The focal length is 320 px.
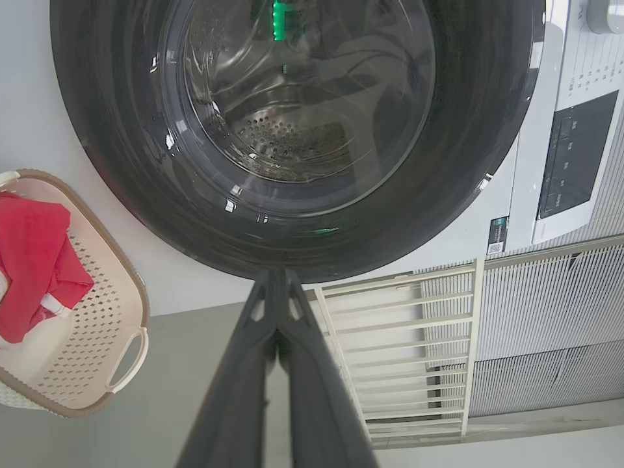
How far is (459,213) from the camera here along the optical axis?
404 mm

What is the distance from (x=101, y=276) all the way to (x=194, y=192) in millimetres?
231

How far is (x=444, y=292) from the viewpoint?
5.196ft

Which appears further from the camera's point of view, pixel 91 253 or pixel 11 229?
pixel 91 253

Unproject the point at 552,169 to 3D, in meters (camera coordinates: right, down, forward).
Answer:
(0.306, -0.083, 0.429)

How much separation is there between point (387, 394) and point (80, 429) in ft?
6.377

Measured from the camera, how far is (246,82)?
37.6 centimetres

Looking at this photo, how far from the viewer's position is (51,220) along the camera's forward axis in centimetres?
34.4

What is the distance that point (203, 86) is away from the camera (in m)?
0.371

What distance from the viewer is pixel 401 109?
0.370m

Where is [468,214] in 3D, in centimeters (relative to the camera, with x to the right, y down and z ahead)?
(20.9, -2.6, 44.9)

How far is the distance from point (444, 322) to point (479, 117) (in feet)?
5.033

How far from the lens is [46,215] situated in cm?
34.0

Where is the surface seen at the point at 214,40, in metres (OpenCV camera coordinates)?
(-0.110, -0.221, 0.344)

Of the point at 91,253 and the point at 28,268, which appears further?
the point at 91,253

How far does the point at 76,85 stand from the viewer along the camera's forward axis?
30.4 cm

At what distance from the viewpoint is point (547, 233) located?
491 mm

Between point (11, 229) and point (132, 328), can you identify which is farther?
point (132, 328)

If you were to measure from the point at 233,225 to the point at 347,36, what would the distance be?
0.263m

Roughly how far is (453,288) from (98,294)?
1.492 metres

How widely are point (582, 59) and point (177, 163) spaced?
0.472 meters
